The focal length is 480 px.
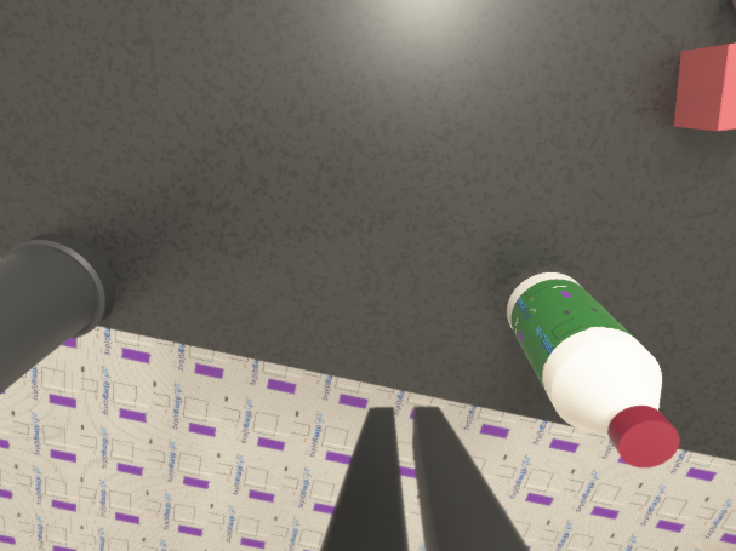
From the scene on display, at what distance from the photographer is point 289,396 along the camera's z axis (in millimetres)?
1533

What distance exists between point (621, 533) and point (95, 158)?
1985 millimetres

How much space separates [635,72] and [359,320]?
0.278 meters

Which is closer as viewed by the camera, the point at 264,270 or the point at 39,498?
the point at 264,270

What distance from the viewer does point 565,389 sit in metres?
0.285

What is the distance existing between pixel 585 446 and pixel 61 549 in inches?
77.39

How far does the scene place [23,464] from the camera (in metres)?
1.676

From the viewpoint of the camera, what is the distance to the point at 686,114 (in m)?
0.331

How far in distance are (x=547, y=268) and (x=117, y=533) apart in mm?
2014

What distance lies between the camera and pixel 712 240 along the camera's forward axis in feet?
1.236

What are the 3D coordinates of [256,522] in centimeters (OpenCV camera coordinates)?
(-40.6, 90.1, 173.0)

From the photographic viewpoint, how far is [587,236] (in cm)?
37.9

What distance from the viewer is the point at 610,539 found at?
1694 mm

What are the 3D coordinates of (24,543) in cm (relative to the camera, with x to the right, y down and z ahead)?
(-131.5, 102.7, 181.3)

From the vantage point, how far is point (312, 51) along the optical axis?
1.113ft

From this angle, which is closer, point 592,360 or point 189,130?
point 592,360
